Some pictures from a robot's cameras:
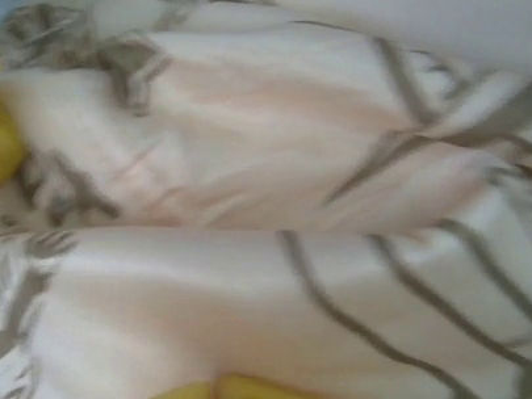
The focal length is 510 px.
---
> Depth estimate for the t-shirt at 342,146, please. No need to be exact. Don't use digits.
Ten centimetres
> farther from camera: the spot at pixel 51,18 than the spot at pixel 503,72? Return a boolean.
True
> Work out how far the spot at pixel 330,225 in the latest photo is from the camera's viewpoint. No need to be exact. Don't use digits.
Ten centimetres
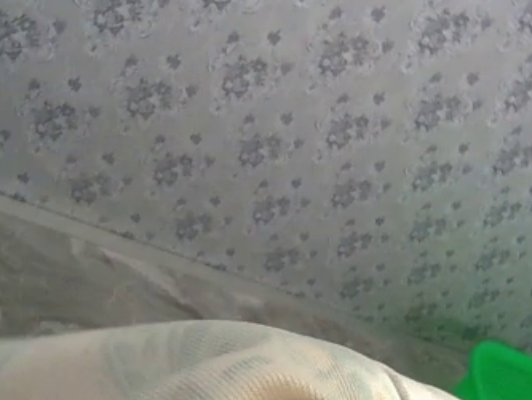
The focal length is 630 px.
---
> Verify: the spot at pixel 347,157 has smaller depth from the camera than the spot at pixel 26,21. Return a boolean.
False
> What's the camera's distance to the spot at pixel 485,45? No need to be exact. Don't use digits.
Fifty-three centimetres
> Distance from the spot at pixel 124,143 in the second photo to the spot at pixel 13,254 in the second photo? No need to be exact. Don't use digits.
Fourteen centimetres
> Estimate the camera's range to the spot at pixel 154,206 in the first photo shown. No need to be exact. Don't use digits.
Ten centimetres
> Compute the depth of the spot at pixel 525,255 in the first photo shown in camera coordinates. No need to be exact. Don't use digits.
Eight centimetres
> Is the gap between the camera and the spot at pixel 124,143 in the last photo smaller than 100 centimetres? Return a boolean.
True
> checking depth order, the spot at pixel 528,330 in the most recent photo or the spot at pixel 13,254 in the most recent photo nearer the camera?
The spot at pixel 13,254 in the most recent photo
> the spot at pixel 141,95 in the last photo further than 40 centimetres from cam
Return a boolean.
True
